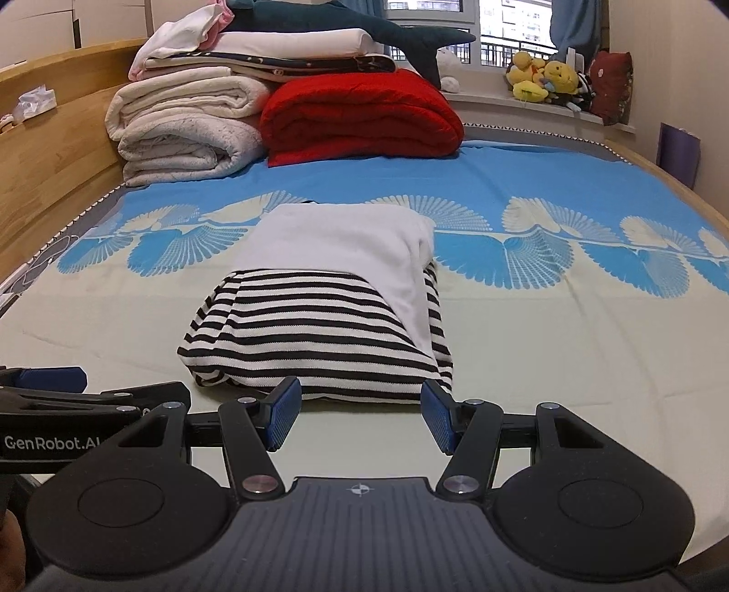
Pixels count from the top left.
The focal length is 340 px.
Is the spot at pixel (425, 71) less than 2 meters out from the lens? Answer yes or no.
yes

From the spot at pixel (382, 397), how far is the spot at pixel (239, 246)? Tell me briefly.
Approximately 0.403 meters.

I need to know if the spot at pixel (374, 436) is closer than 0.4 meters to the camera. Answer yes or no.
yes

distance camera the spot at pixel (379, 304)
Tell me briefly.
Approximately 0.337 meters.

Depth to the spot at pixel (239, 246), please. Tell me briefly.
Its depth is about 0.567 meters.

